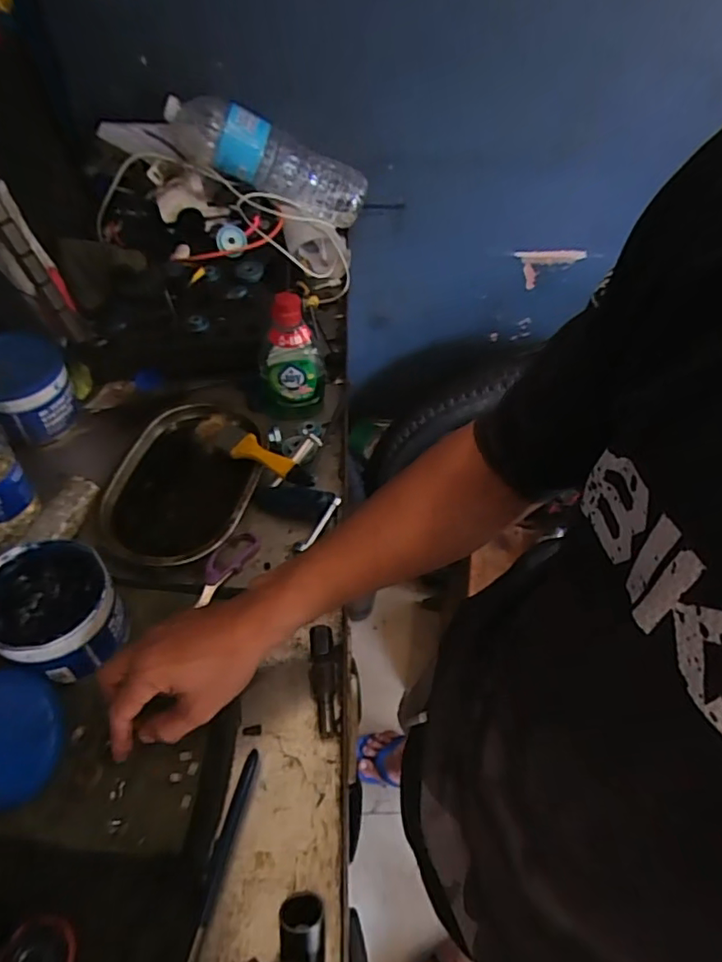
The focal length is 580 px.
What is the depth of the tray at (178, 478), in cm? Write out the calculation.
Opposite edges: (215, 407), (115, 556)
Real span ≈ 20.0 cm
Apparent span = √((215 - 115)² + (556 - 407)²) = 179 px
Distance from the camera = focal length · real span / apparent span = 580 · 20.0 / 179 = 64.8 cm
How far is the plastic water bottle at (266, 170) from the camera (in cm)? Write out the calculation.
Opposite edges: (164, 112), (365, 201)
Real span ≈ 33.5 cm
Apparent span = √((365 - 164)² + (201 - 112)²) = 220 px
Distance from the camera = focal length · real span / apparent span = 580 · 33.5 / 220 = 88.3 cm
